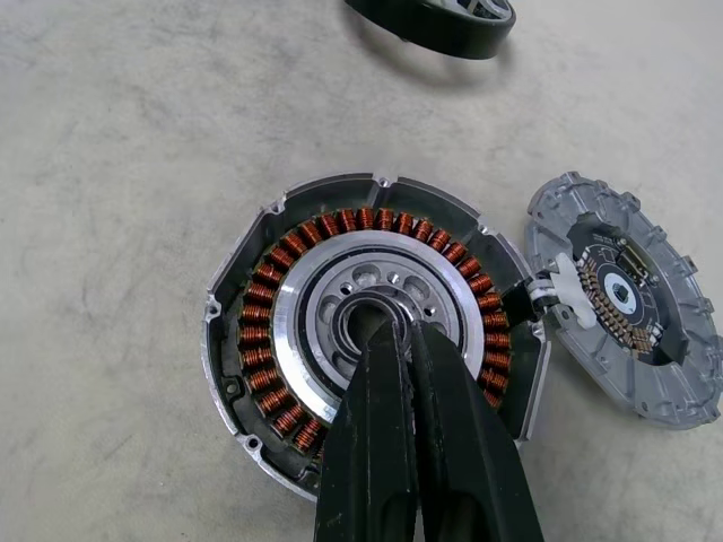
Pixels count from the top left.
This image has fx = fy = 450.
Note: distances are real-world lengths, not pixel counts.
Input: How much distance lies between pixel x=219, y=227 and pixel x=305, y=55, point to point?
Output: approx. 9.6 cm
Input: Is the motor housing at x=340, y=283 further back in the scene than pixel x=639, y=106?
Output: nope
